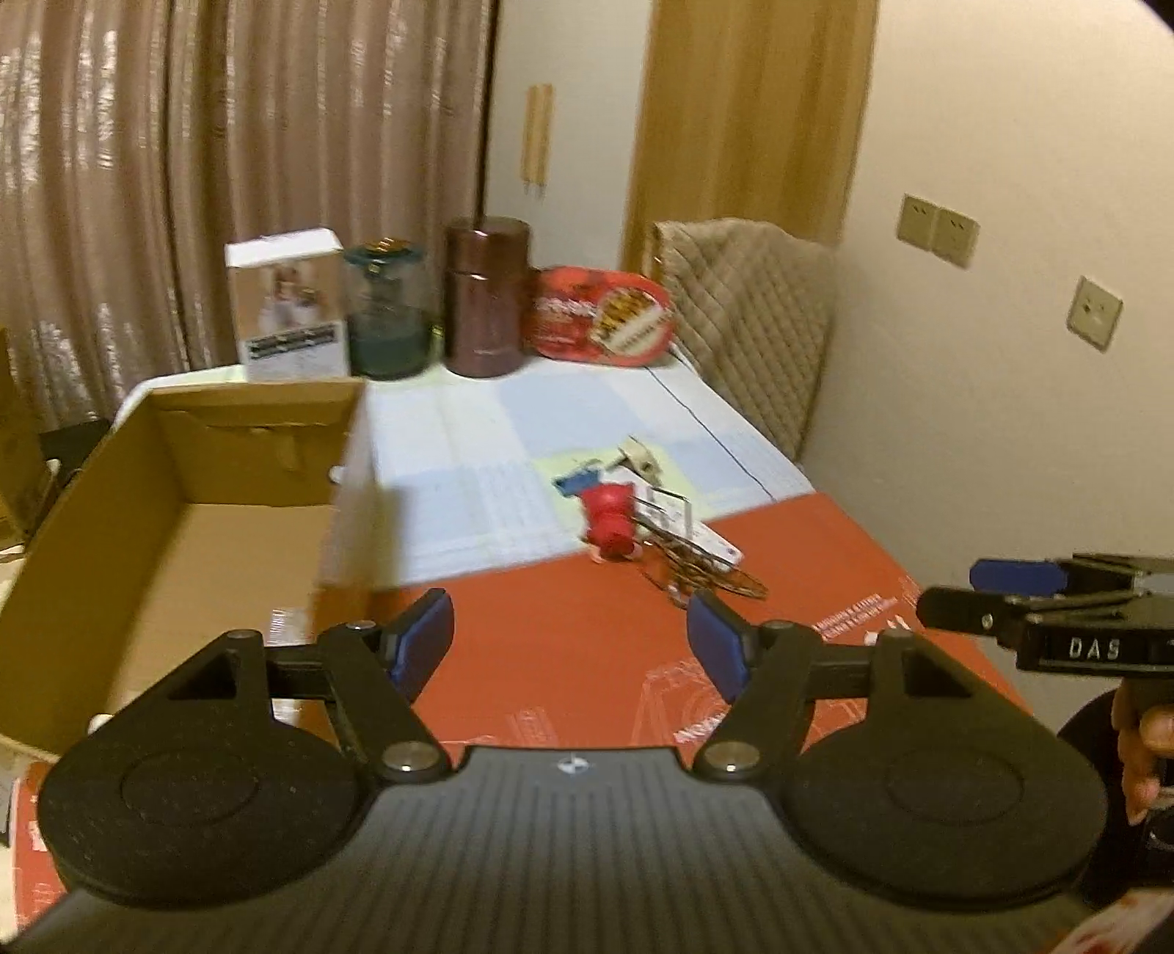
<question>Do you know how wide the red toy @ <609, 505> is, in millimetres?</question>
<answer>39 mm</answer>
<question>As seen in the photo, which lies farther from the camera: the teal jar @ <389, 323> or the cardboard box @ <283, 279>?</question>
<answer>The teal jar.</answer>
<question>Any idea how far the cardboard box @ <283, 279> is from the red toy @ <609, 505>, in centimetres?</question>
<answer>I get 42.5 cm.</answer>
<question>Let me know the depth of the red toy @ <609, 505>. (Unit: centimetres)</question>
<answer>46.0 cm from the camera.</answer>
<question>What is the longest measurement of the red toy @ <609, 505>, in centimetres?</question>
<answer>Probably 6.5 cm.</answer>
